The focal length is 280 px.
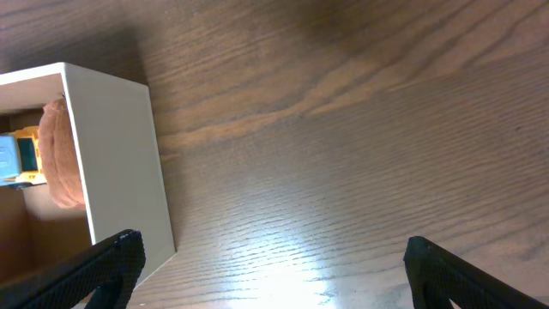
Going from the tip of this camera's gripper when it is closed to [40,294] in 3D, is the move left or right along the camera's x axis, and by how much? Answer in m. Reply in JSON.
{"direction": "left", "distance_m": 0.050}

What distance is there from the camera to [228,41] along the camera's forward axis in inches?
11.07

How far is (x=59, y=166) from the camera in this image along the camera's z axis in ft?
0.730

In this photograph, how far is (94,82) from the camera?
0.224m

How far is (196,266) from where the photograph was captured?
30.2 centimetres

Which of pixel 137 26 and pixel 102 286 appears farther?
pixel 137 26

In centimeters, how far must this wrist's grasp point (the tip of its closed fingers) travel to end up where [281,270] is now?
21.1

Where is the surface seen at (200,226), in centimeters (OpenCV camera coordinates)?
(-7.7, 7.8, 29.8)

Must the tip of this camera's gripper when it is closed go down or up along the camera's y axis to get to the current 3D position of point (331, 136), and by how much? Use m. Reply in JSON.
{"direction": "up", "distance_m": 0.052}

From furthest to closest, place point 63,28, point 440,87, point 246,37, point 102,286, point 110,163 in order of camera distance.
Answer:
point 63,28 → point 246,37 → point 440,87 → point 110,163 → point 102,286

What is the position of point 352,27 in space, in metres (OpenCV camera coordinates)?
(0.076, -0.119, 0.262)

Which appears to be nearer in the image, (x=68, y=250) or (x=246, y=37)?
(x=246, y=37)

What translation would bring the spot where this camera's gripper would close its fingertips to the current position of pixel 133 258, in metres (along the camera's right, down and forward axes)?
(-0.046, 0.000, -0.002)

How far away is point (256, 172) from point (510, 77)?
0.808 feet

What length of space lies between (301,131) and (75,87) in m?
0.191

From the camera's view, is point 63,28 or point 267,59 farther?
point 63,28

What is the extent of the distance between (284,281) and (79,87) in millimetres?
254

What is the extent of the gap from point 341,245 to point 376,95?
0.491 ft

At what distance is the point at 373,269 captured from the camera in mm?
272

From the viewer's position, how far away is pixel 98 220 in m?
0.202

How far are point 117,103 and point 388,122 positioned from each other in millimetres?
249

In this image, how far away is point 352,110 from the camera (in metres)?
0.266

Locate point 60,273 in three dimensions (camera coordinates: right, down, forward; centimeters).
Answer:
(-5.2, 3.0, 6.8)

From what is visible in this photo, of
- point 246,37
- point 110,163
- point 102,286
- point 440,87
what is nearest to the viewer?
point 102,286

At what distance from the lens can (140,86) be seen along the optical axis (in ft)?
0.939

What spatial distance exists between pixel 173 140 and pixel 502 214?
325 mm

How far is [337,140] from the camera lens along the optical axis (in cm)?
27.0
